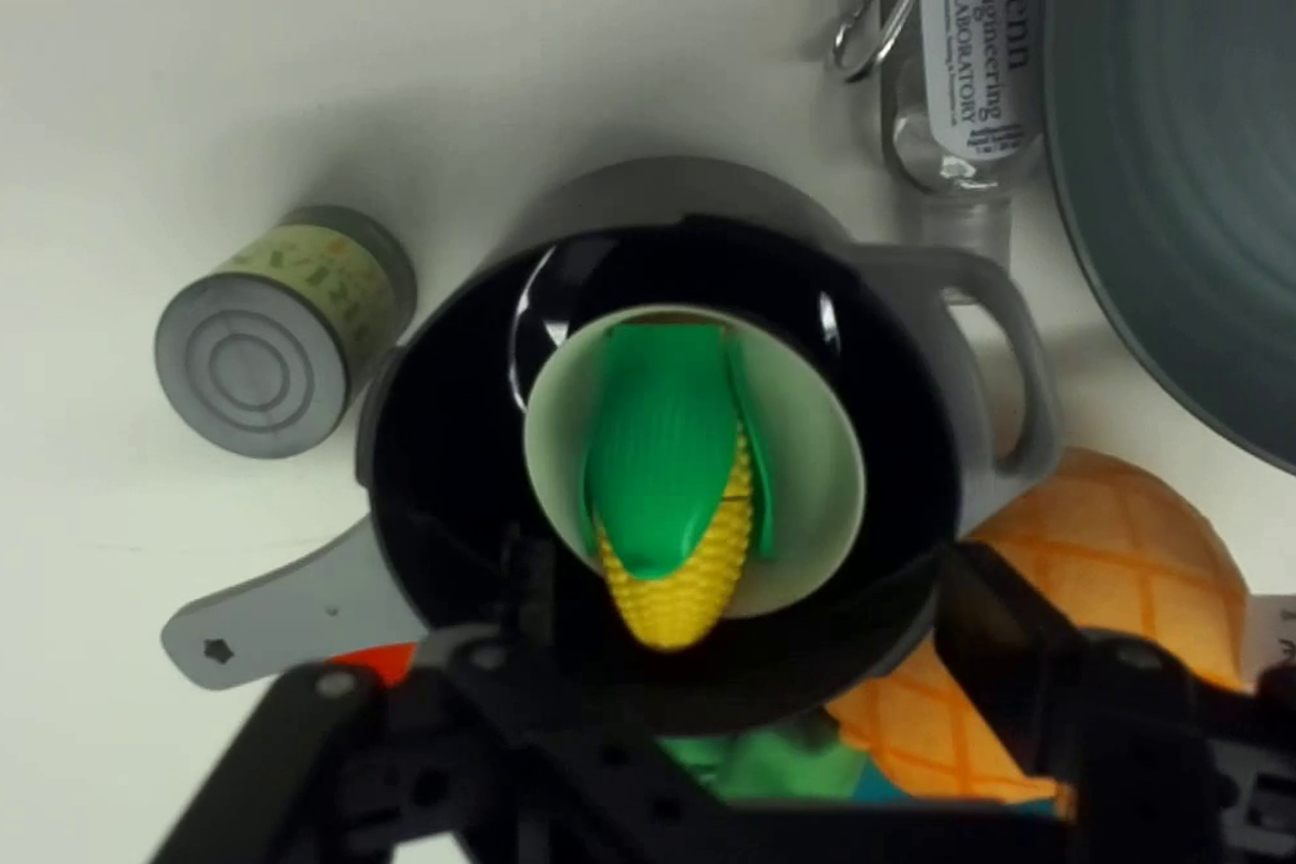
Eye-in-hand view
Width-wise, the small can comes in at 40 millimeters.
Seen from the camera, of the small can and the toy corn cob the further one is the small can.
